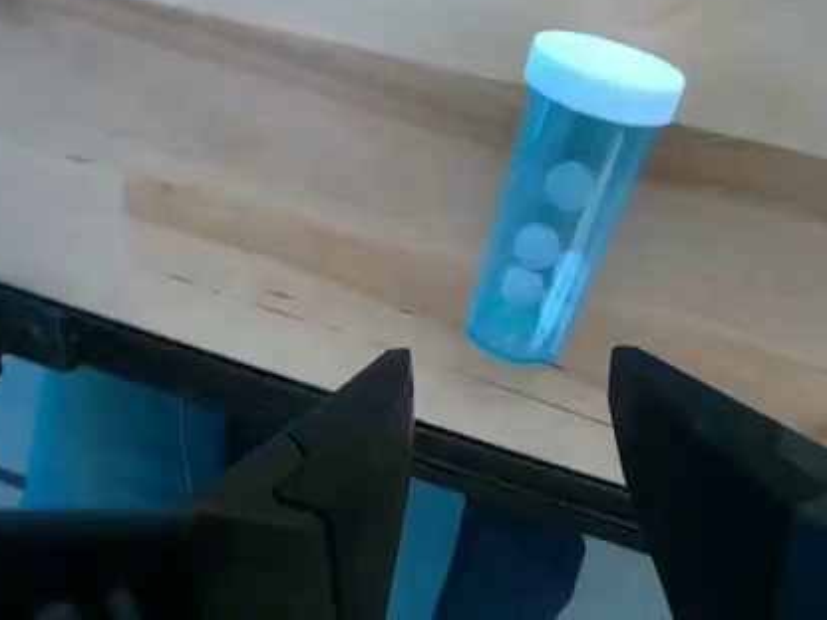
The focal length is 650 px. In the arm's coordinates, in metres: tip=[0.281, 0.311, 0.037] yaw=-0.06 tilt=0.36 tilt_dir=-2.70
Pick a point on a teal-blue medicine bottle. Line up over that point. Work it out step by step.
Teal-blue medicine bottle: at (603, 90)
Where the gripper would land: (556, 282)
Gap right in the image ≈ 0.006 m
Gap up in the image ≈ 0.041 m
Image right, in the arm's axes = (cos(yaw), sin(yaw)) = (cos(-0.06), sin(-0.06)) = (0.998, -0.060)
Image up, in the arm's axes = (-sin(yaw), cos(yaw)) = (0.060, 0.998)
Move = gap right × image right + gap up × image up = 0.006 × (0.998, -0.060) + 0.041 × (0.060, 0.998) = (0.008, 0.041) m
Goal = tip + move = (0.281, 0.311) + (0.008, 0.041) = (0.289, 0.352) m
Distance to move = √(0.008² + 0.041²) = 0.042 m
Lined up before moving (within 0.02 m)? 0.042 ≥ 0.02, so no
